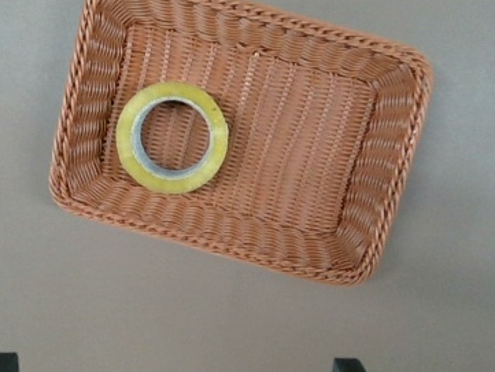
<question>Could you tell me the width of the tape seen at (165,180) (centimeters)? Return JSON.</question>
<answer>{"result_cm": 11.2}</answer>
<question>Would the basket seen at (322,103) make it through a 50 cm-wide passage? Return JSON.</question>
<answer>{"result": true}</answer>
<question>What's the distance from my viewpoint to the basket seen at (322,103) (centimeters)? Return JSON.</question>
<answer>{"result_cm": 57.1}</answer>
